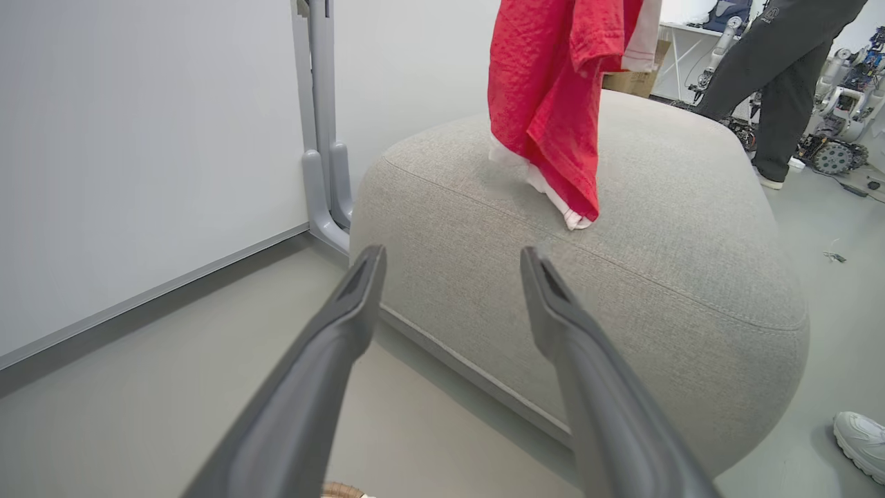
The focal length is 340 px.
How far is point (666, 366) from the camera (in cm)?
30.9
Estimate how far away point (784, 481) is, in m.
0.48
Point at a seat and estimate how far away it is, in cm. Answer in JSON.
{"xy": [657, 263], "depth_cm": 32.3}
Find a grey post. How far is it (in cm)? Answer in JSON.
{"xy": [325, 137], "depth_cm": 68.2}
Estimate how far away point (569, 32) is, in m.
0.29
